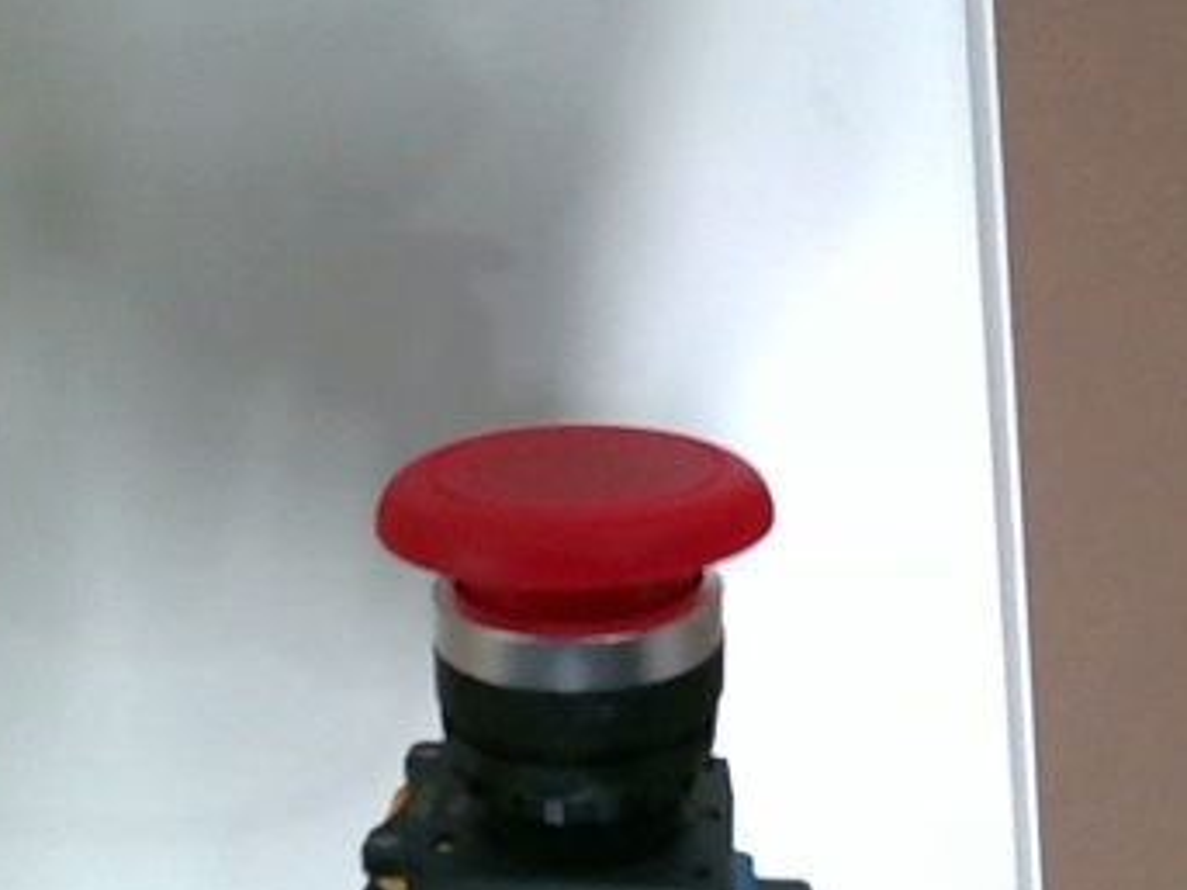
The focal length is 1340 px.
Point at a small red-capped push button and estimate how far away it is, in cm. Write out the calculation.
Location: (562, 535)
Edge pixels: (378, 531), (766, 531)
Size in the image = 766 - 378 = 388 px
True size ≈ 3.6 cm
Depth = focal length * true size / size in the image = 1340 * 3.6 / 388 = 12.4 cm
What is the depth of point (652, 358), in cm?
24.4
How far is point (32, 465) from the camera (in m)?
0.239
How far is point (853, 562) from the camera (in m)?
0.252
